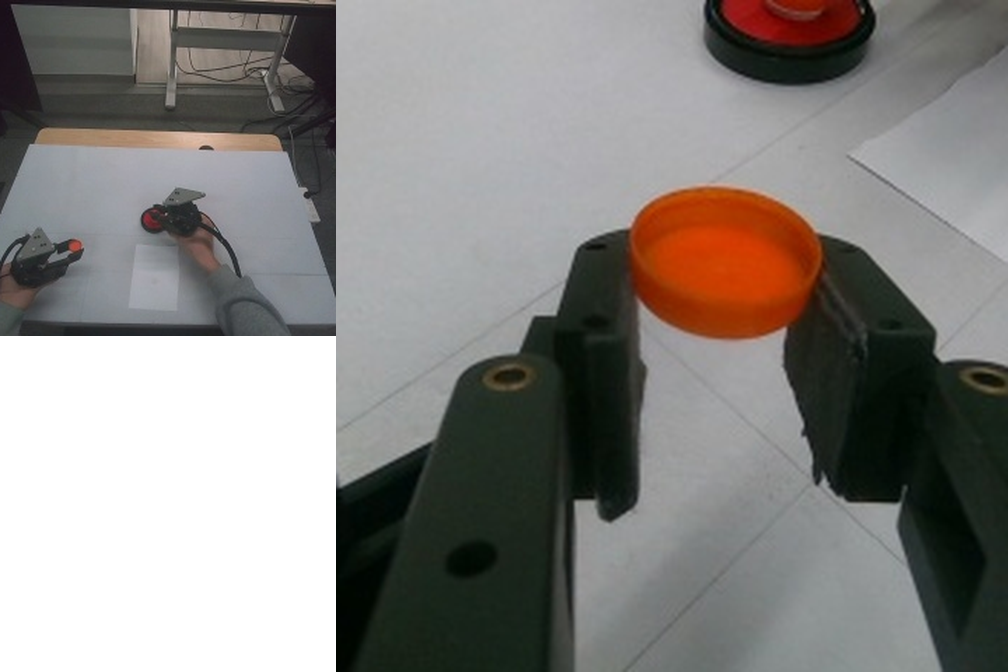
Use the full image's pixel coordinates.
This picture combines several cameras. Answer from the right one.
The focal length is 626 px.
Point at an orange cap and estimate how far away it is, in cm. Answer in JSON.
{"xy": [725, 259], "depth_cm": 10.7}
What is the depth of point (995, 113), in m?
0.235
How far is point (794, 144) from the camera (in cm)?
22.5
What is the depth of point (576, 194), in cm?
21.0
